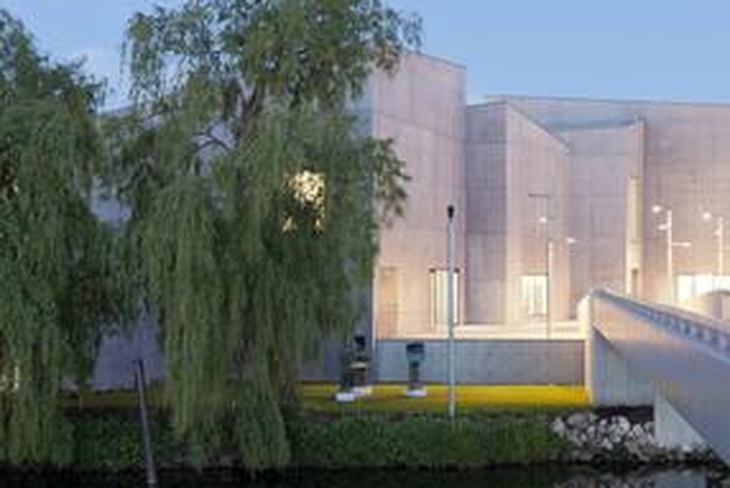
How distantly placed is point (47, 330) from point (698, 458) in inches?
778

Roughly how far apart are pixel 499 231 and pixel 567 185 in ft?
27.5

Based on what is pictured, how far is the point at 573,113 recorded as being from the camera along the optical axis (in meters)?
74.5

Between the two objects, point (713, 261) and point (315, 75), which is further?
point (713, 261)

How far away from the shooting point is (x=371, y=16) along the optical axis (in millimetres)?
39537

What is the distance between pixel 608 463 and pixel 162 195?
1565 centimetres

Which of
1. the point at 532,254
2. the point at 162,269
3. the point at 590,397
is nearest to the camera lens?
the point at 162,269

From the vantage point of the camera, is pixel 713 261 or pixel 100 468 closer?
pixel 100 468

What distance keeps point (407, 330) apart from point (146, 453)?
57.5ft

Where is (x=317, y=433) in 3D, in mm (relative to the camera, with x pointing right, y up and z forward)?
(-1389, -5573, 39005)

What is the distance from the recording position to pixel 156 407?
41.0 meters

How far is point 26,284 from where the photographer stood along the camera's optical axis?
35016 millimetres

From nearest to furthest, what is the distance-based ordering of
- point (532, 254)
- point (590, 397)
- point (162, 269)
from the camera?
1. point (162, 269)
2. point (590, 397)
3. point (532, 254)

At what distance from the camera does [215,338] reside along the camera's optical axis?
115 ft

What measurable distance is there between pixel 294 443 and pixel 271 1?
13.0m

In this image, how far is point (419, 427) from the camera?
39566 mm

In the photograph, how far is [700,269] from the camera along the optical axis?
237ft

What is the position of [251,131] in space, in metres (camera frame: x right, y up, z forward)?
(-3.16, 3.13, 37.74)

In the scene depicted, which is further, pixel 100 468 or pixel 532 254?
pixel 532 254

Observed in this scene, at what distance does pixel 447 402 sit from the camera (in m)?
43.1

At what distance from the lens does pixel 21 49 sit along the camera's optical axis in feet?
129

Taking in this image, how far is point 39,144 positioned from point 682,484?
787 inches

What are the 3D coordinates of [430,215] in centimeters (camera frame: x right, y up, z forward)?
(279, 120, 5666)
